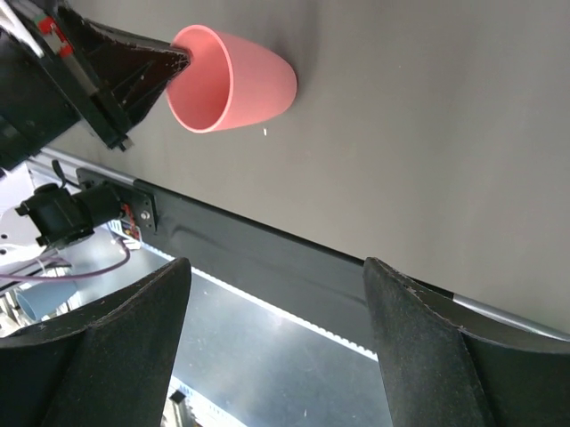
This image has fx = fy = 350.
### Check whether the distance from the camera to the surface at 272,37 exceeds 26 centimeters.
Yes.

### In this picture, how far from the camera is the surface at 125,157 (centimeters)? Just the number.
54.1

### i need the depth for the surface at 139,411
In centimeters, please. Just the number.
9.5

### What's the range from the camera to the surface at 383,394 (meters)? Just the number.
0.446

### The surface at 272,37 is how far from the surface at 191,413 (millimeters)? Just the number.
811

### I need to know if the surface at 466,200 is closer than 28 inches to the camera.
Yes.

